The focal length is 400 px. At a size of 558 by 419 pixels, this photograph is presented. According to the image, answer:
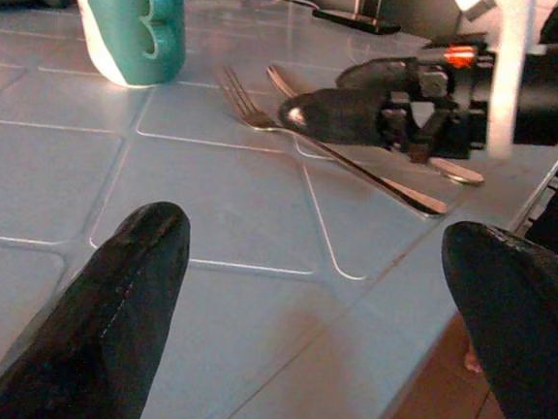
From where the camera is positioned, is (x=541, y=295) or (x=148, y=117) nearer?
(x=541, y=295)

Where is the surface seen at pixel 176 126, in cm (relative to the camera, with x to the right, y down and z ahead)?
(-7.0, -5.6, 26.9)

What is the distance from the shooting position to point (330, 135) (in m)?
0.218

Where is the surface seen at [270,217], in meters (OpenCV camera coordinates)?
(-0.004, 0.004, 0.196)

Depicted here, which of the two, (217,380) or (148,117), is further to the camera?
(148,117)

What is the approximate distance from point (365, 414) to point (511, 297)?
70 mm

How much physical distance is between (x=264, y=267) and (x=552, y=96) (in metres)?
0.141

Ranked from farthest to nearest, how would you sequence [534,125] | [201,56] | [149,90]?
1. [201,56]
2. [149,90]
3. [534,125]

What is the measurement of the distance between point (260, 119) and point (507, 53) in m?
0.165

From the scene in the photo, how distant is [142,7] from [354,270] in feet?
0.771

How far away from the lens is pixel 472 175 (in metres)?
0.254

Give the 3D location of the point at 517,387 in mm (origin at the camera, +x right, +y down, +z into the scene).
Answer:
(43, 32, 70)

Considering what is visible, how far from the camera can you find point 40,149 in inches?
8.99

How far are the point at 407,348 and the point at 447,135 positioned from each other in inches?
4.14

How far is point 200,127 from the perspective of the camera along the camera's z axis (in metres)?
0.271

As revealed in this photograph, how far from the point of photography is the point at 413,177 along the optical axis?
0.244 metres

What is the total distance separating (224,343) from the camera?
136 mm

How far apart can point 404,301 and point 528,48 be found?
12.0 centimetres

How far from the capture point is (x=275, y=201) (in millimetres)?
208

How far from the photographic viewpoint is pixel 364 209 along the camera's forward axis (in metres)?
0.210

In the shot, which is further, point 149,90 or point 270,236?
point 149,90

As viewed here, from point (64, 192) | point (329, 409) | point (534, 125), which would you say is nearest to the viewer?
point (329, 409)

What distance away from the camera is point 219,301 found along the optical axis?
151 millimetres
